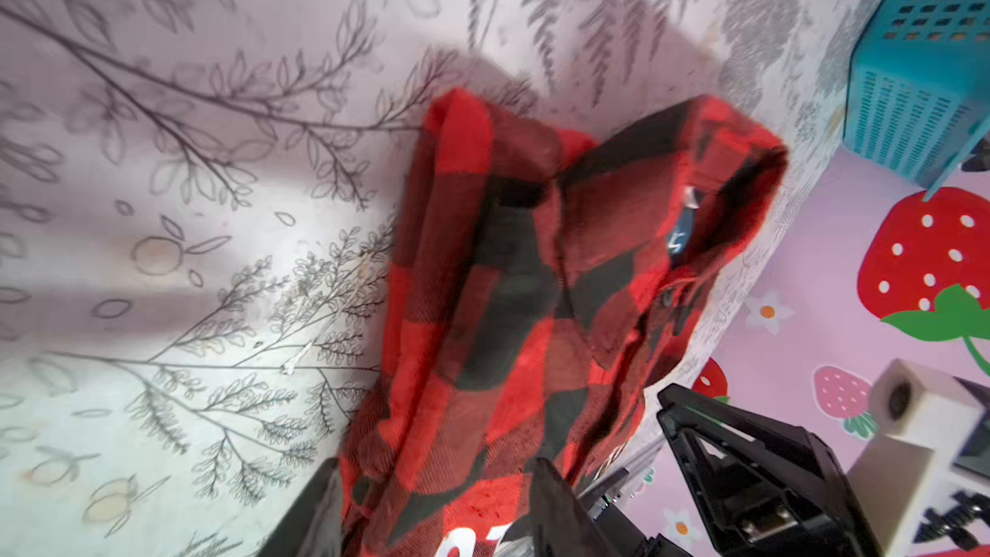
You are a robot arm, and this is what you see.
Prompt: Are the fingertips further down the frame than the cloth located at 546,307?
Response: yes

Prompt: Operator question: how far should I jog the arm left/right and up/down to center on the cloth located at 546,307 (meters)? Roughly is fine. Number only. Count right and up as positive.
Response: +0.03, +0.02

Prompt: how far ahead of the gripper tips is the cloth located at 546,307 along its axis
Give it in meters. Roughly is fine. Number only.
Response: 0.03

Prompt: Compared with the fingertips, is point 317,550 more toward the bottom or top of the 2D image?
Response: bottom

